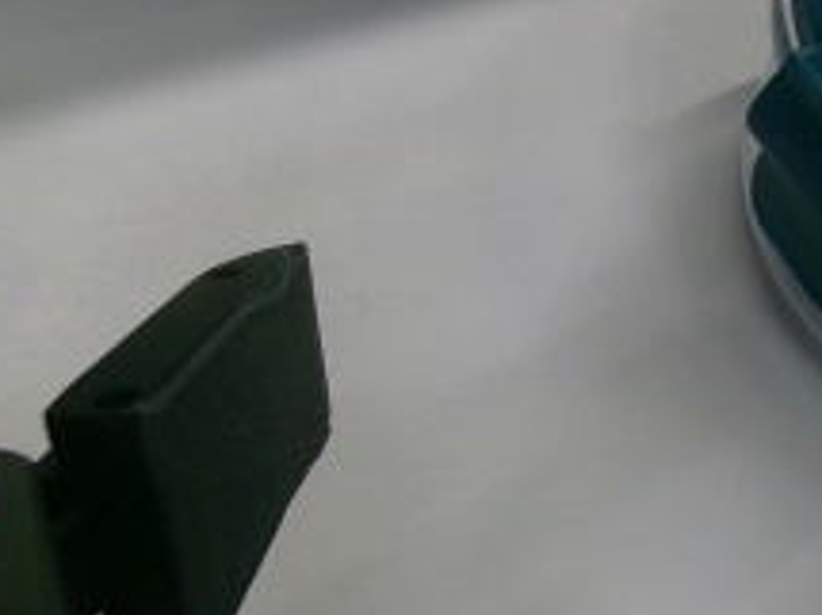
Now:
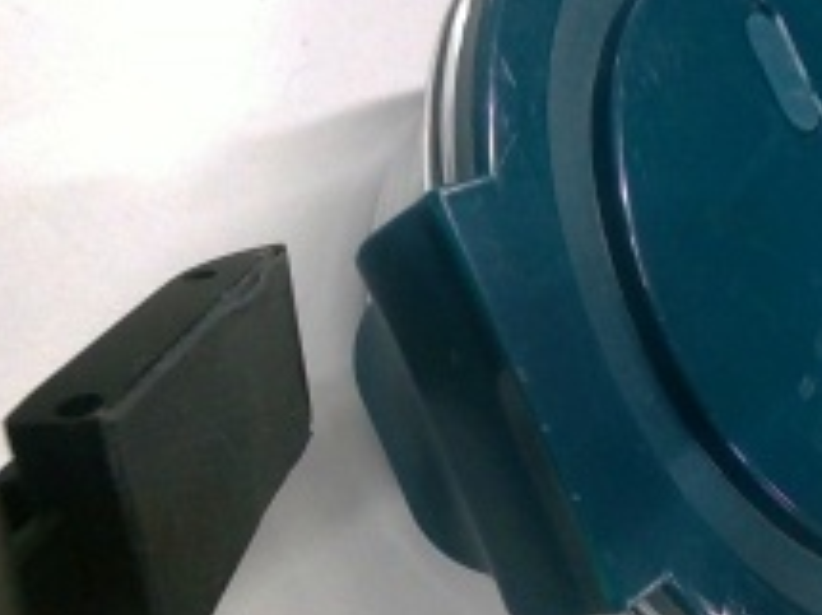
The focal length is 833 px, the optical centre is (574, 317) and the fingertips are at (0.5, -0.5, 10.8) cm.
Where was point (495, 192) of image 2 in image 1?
out of view
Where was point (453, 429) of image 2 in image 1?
out of view
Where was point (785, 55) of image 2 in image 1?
out of view
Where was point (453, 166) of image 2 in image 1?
[798, 41]
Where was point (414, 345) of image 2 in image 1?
[795, 162]
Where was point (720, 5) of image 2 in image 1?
out of view
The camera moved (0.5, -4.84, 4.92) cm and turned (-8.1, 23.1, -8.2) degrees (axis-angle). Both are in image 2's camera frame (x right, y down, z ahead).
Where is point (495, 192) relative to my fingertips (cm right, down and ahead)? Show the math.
In image 1: out of view, so can't triangulate
Estimated depth ≈ 9.5 cm
Right of the camera = (x - centre x) · depth / focal length = (495 - 574) · 9.5 / 833 = -0.9 cm
Down from the camera = (y - centre y) · depth / focal length = (192 - 317) · 9.5 / 833 = -1.4 cm
From the fingertips = (right, down, depth) - fingertips = (-0.9, -1.4, 9.5) - (0.5, -0.5, 10.8) = (-1.4, -0.9, -1.3) cm
Is that point where the fingertips would close? maybe
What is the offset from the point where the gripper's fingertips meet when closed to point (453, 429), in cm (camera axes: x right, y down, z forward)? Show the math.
In image 1: out of view, so can't triangulate
Estimated depth ≈ 9.4 cm
Right of the camera = (x - centre x) · depth / focal length = (453 - 574) · 9.4 / 833 = -1.4 cm
Down from the camera = (y - centre y) · depth / focal length = (429 - 317) · 9.4 / 833 = 1.3 cm
From the fingertips = (right, down, depth) - fingertips = (-1.4, 1.3, 9.4) - (0.5, -0.5, 10.8) = (-1.9, 1.8, -1.4) cm
Is that point where the fingertips would close? maybe
